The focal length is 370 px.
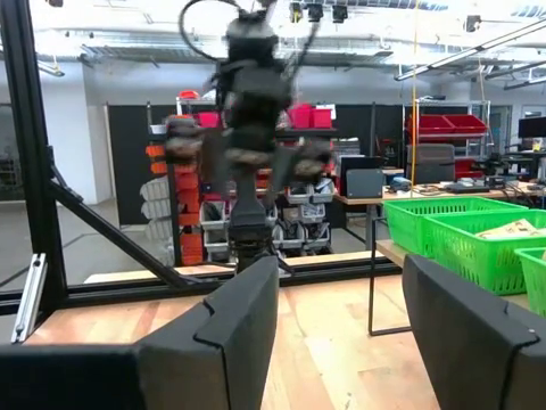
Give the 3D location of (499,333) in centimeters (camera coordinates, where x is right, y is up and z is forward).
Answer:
(3.8, -2.2, 5.8)

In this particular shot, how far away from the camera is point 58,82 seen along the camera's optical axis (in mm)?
4885

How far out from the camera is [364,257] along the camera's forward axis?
2.825 feet

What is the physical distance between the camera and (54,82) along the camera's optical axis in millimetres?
4881

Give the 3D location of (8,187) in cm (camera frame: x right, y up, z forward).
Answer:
(-346.7, 23.2, 513.0)

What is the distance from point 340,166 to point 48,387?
2.43 meters

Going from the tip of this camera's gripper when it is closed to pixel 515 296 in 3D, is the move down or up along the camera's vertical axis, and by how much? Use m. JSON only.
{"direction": "down", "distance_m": 0.065}

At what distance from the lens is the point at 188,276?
78.8 cm

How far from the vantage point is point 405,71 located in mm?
4926

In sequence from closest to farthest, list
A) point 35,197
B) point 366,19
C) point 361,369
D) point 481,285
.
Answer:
point 481,285, point 361,369, point 35,197, point 366,19

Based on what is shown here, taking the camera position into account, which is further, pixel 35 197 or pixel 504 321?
pixel 35 197

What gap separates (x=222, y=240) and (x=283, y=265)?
1707 mm

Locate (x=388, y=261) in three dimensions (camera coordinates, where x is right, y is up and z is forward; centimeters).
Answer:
(27.0, -13.1, 83.5)

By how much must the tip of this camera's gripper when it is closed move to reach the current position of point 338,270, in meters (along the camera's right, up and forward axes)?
(0.123, -0.123, 0.679)

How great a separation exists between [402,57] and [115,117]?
358.5cm

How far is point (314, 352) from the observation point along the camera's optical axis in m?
0.52

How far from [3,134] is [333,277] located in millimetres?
5684

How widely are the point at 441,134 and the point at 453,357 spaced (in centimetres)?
381.6

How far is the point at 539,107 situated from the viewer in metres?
4.89

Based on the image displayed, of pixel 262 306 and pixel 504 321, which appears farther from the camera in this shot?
pixel 262 306

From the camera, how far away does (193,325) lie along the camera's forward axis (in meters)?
0.07

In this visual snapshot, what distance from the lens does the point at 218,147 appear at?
1.293 ft

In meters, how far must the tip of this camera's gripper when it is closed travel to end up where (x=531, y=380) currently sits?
0.06

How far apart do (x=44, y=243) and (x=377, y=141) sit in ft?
14.98

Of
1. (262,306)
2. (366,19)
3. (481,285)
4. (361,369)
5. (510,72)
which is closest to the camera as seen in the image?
(262,306)

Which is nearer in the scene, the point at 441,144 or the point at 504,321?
the point at 504,321

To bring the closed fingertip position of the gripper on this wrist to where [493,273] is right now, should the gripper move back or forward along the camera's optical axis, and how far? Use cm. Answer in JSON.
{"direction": "forward", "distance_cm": 20.1}
